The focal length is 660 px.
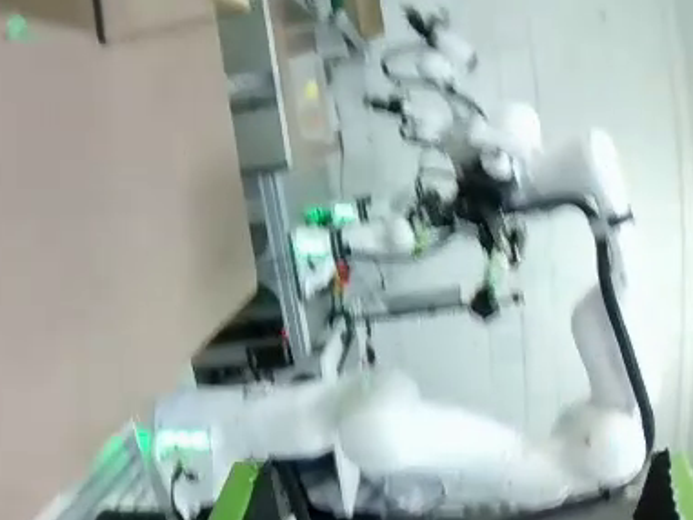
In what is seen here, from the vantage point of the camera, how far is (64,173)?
559mm

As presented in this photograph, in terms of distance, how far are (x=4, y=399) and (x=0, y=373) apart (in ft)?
0.06

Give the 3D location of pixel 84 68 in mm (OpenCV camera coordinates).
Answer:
(-260, -196, 609)

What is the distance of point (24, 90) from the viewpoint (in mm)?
499

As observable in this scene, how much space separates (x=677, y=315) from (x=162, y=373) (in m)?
3.16

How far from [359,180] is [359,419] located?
231.8 cm

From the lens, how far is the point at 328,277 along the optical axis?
7.040 ft

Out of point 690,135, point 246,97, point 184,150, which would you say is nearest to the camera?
point 184,150

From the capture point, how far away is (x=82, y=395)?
54.9 centimetres

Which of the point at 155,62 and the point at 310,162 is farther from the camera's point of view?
the point at 310,162

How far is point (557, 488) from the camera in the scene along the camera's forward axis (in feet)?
2.90

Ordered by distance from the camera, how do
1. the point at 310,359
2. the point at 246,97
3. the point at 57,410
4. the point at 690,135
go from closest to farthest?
1. the point at 57,410
2. the point at 246,97
3. the point at 310,359
4. the point at 690,135

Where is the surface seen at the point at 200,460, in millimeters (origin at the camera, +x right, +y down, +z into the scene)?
(-206, 288, 898)

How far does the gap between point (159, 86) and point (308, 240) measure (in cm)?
116.7

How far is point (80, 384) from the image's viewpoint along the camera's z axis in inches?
21.68

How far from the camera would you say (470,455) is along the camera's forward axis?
0.90 metres

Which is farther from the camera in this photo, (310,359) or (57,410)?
(310,359)

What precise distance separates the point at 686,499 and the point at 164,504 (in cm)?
90.0

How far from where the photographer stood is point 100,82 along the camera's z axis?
2.110 feet

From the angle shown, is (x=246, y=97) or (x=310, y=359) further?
(x=310, y=359)

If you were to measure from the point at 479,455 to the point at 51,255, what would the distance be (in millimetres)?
642

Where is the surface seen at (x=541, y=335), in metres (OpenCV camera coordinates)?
(0.988, 0.374, 3.226)

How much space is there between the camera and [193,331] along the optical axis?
32.38 inches
